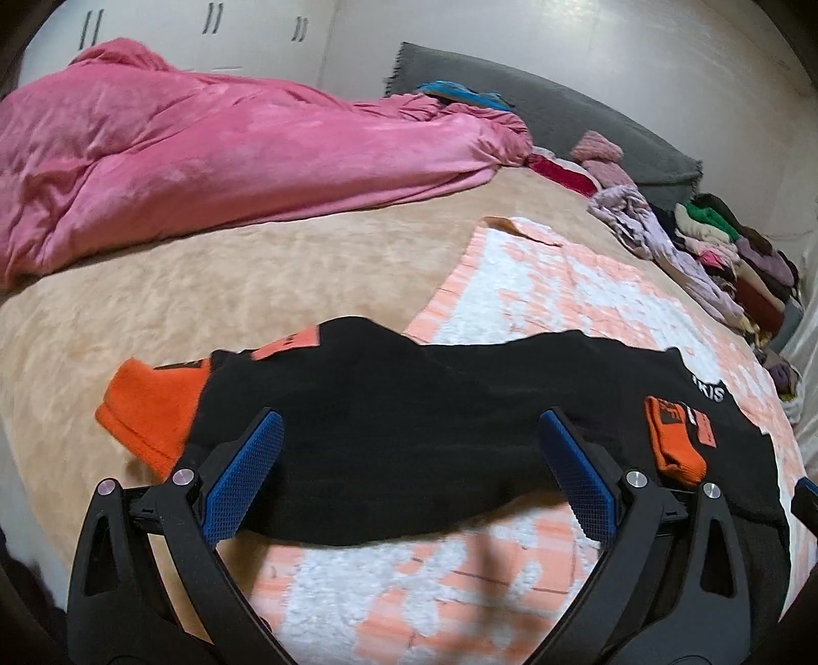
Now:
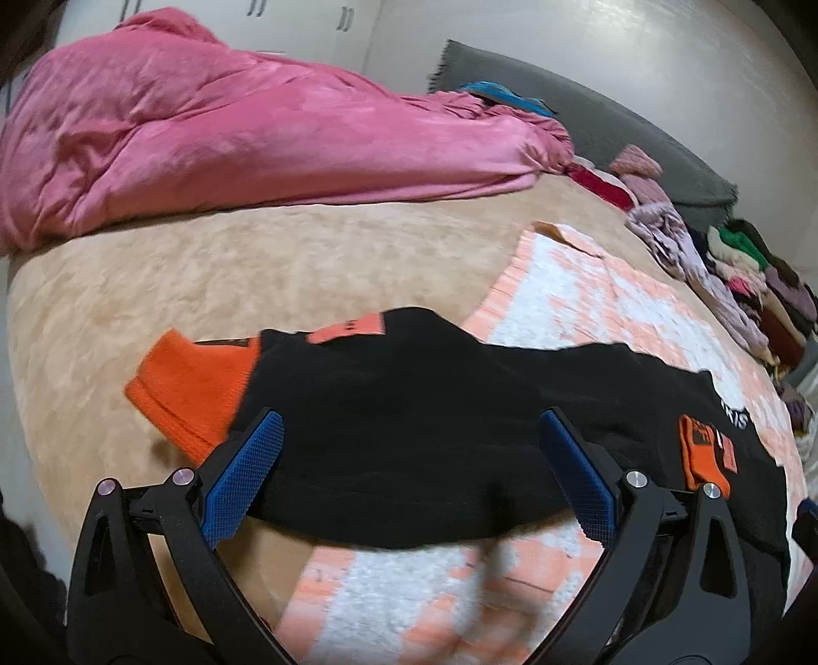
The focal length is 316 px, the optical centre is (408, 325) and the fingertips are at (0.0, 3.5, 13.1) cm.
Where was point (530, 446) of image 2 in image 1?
[489, 444]
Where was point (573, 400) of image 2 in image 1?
[524, 393]
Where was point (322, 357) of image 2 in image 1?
[266, 372]
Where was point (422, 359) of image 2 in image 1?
[356, 366]
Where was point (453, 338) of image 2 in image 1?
[388, 342]
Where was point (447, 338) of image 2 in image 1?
[382, 343]
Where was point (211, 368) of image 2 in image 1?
[167, 390]
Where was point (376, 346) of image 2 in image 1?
[312, 357]
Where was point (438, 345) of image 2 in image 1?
[373, 350]
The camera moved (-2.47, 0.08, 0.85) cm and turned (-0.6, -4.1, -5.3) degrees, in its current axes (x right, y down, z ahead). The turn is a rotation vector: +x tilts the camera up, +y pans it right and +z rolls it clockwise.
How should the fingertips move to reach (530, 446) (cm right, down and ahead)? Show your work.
Same point in image 1: (489, 444)
Lens distortion: too large to triangulate
Depth by eye: about 15.0 cm
Right of the camera: about 6.5 cm
Down from the camera: about 6.4 cm
Offset = (right, down, depth) - fingertips = (6.5, 6.4, 15.0) - (0.0, 3.5, 13.1) = (6.5, 2.9, 1.9) cm
Between the fingers? no
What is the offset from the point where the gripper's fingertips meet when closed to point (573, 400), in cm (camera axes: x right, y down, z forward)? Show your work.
Same point in image 1: (524, 393)
Lens distortion: too large to triangulate
Depth by eye: about 18.6 cm
Right of the camera: about 11.0 cm
Down from the camera: about 5.0 cm
Offset = (right, down, depth) - fingertips = (11.0, 5.0, 18.6) - (0.0, 3.5, 13.1) = (11.0, 1.5, 5.5) cm
Between the fingers? no
